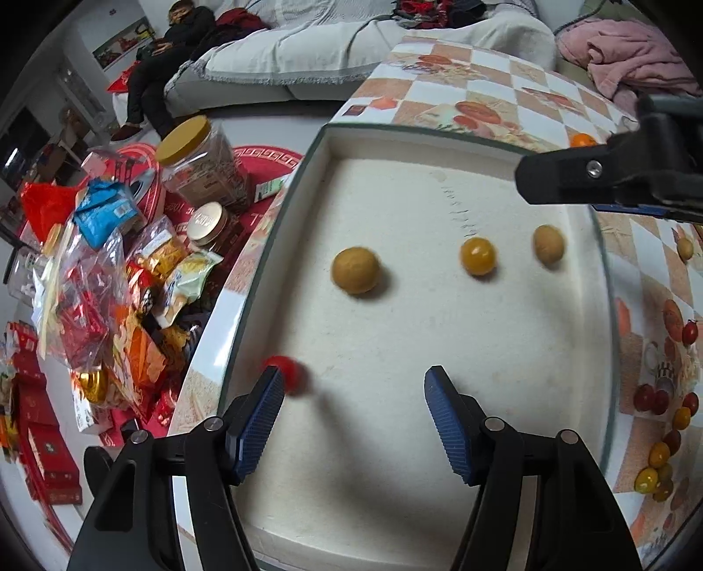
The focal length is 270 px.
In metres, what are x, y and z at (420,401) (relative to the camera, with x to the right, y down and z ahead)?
(0.035, 0.054, 0.134)

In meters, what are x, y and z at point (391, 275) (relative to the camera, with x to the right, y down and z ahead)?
(0.022, -0.015, 0.161)

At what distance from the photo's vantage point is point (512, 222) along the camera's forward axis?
0.539 ft

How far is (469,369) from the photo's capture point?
0.136m

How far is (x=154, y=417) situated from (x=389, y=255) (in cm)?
40.3

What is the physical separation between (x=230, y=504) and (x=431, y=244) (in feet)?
0.543

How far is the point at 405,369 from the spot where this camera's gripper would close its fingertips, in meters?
0.030

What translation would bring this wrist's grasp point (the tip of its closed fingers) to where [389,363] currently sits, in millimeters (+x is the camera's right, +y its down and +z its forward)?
(19, -1, 13)

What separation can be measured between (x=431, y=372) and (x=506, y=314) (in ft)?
0.231

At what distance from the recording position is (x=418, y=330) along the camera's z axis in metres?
0.147

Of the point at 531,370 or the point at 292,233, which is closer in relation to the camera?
the point at 531,370

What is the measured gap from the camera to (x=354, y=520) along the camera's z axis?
114mm

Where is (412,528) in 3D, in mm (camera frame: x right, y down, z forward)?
(33, 127, 109)

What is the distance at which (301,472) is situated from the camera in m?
0.128

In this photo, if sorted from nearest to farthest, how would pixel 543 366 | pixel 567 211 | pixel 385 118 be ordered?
pixel 543 366
pixel 567 211
pixel 385 118

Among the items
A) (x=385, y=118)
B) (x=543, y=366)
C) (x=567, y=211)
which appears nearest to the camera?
(x=543, y=366)

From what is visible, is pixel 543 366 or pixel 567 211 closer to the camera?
pixel 543 366

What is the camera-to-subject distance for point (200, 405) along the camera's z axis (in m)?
0.152

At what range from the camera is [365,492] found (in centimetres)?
12.0

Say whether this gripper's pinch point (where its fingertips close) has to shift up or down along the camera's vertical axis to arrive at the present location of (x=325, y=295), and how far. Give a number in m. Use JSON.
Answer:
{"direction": "up", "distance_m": 0.037}

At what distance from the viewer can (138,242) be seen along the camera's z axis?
36.9 cm

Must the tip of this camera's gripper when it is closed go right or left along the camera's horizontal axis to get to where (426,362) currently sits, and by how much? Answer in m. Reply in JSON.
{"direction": "right", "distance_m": 0.040}

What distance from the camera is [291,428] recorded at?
13.7cm

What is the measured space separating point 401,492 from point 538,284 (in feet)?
0.495

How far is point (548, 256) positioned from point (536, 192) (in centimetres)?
8.0

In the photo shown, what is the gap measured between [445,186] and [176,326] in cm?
35.0

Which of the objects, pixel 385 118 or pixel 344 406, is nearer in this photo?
pixel 344 406
